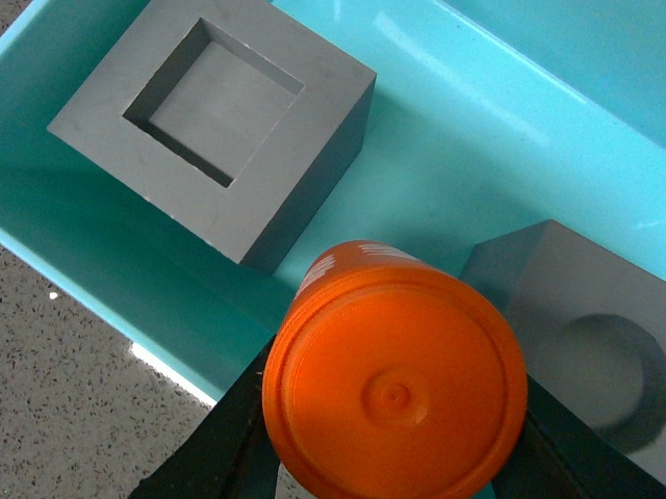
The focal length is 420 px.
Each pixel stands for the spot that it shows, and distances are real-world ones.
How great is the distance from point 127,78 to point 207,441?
0.14 metres

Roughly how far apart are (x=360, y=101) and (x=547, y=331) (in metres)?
0.11

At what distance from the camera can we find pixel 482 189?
234 mm

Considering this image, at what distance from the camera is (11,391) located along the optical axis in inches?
8.87

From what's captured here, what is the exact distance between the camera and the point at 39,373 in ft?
0.74

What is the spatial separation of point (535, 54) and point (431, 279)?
0.754 feet

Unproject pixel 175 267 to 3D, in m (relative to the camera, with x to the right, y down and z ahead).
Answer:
(-0.084, 0.007, 0.220)

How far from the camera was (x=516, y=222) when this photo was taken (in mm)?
232

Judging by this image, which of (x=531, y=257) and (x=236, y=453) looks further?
(x=531, y=257)

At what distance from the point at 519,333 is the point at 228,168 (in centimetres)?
12.7

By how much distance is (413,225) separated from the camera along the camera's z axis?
0.23 metres

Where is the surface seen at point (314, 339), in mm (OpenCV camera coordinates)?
(-3, 14, 69)

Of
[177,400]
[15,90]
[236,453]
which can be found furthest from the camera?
[177,400]

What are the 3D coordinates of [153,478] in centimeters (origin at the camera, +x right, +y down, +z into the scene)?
(-2.6, 3.2, 5.8)

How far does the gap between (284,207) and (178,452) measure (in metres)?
0.11

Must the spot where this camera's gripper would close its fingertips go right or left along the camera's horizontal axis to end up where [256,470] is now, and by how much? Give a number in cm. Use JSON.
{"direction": "left", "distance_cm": 2.1}

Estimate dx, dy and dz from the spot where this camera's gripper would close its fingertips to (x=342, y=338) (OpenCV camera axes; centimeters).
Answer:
(-0.6, -0.9, -3.2)

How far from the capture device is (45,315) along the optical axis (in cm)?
22.9

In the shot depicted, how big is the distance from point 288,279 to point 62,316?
12.8 centimetres

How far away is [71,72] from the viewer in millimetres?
159

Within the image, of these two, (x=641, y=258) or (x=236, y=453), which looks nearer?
(x=236, y=453)

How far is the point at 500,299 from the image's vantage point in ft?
0.52

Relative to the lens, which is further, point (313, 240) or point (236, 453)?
point (313, 240)

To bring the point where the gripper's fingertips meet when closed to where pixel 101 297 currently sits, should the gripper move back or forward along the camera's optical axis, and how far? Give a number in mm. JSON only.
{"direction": "forward", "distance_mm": 31}

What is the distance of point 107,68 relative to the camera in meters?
0.16

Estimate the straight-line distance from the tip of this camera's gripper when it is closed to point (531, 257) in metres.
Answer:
0.09

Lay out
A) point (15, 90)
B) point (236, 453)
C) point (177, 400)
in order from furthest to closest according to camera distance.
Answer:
point (177, 400)
point (15, 90)
point (236, 453)
